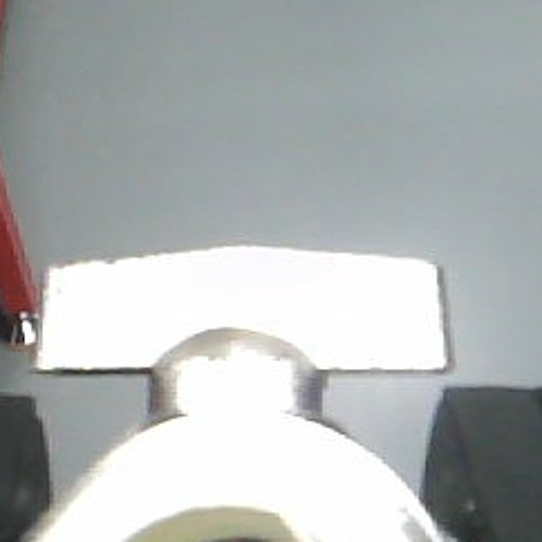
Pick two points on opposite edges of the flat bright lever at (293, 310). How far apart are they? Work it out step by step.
Actual size ~ 8.7 cm
Edges: (43, 310), (444, 310)
Size in pixels = 444 - 43 = 401 px
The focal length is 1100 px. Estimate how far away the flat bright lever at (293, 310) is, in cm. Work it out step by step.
Depth = focal length * actual size / size in pixels = 1100 * 8.7 / 401 = 23.9 cm
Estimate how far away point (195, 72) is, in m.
1.743
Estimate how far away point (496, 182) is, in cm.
156.5
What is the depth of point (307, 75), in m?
1.728
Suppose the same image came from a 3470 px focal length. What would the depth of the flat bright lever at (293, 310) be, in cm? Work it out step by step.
Depth = focal length * actual size / size in pixels = 3470 * 8.7 / 401 = 75.3 cm
